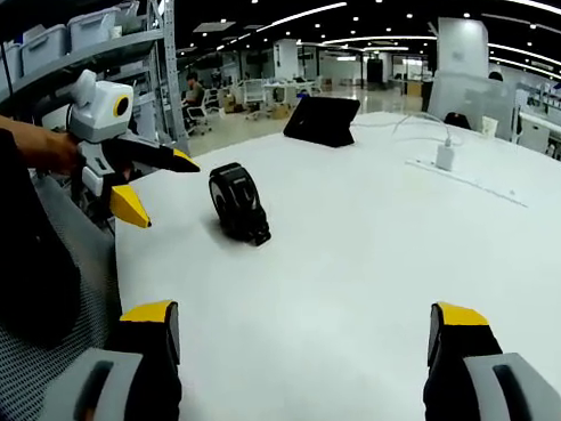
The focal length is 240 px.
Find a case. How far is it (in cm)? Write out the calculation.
Pixel: (240, 202)
Opposite edges: (224, 165), (250, 240)
Apparent size = √((250 − 224)² + (240 − 165)²) = 79 px
Actual size ≈ 10.3 cm
Depth = focal length × actual size ÷ apparent size = 240 × 10.3 ÷ 79 = 31.3 cm
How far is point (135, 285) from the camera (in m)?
0.221
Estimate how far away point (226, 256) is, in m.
0.275
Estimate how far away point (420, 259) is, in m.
0.250
